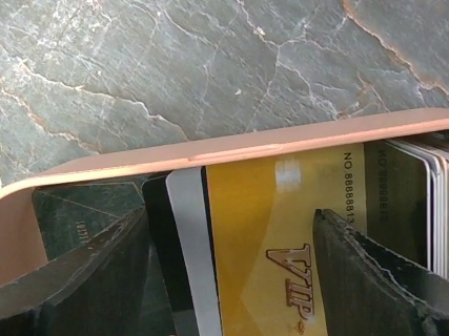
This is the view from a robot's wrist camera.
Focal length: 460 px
1. Is the direct distance between the card holder seen at 0,252 and the gripper's fingertips at most 20 cm? Return a boolean.
True
2. Looking at this photo, which direction (right or left) should the gripper shift to avoid the gold credit card seen at 266,192?
Left
3. Measured from the card holder seen at 0,252, is the gold credit card seen at 266,192 up or down in the camera frame?
Up
